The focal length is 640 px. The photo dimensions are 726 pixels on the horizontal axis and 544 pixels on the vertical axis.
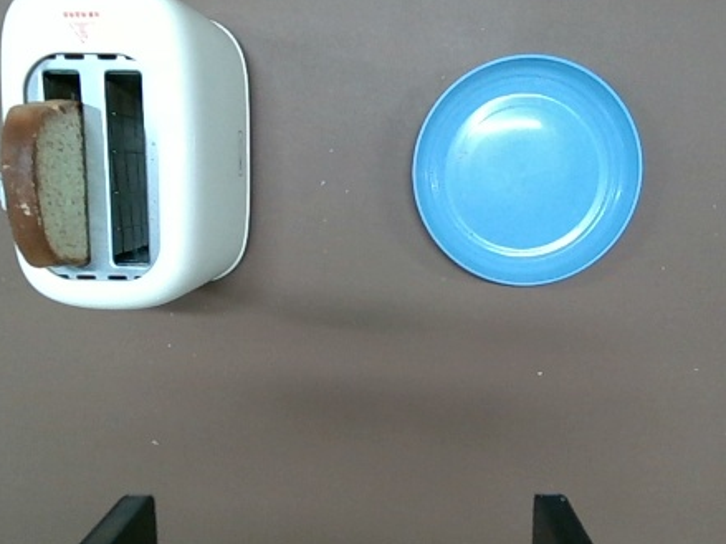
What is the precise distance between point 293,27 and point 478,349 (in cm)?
33.5

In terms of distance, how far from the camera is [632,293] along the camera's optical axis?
0.58 m

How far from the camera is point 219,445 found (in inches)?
24.88

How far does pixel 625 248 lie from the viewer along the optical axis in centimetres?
57.5

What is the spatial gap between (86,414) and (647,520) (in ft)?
1.83

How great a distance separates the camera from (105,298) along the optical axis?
17.49 inches

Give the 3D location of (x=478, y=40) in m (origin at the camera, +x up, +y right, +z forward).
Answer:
(0.202, 0.101, 0.552)

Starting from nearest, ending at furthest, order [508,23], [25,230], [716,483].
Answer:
[25,230], [508,23], [716,483]

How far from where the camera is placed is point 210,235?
1.568 ft

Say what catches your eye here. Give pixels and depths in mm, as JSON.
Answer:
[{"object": "toaster", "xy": [192, 161], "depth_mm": 435}]

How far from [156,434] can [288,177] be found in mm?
283

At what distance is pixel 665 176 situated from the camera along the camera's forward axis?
56.1cm

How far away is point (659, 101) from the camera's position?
55.1cm

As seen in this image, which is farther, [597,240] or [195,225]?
[597,240]

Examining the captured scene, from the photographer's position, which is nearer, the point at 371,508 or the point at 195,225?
the point at 195,225

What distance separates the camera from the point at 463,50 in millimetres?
554

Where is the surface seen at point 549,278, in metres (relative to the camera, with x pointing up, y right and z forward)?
(-0.006, 0.167, 0.565)

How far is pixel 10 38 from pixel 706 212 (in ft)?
1.86
